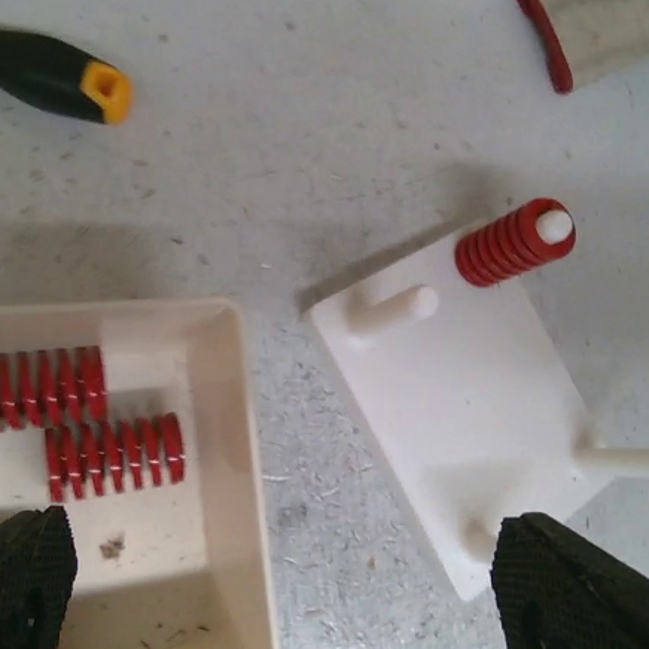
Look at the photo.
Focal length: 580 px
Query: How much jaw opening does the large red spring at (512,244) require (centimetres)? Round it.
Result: 3 centimetres
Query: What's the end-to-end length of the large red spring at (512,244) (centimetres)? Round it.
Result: 6 centimetres
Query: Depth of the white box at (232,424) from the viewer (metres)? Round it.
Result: 0.21 metres
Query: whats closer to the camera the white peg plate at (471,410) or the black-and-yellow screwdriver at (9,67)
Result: the black-and-yellow screwdriver
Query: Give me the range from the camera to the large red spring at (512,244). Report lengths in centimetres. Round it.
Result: 27 centimetres
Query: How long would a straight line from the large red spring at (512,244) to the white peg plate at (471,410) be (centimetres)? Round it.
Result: 8 centimetres
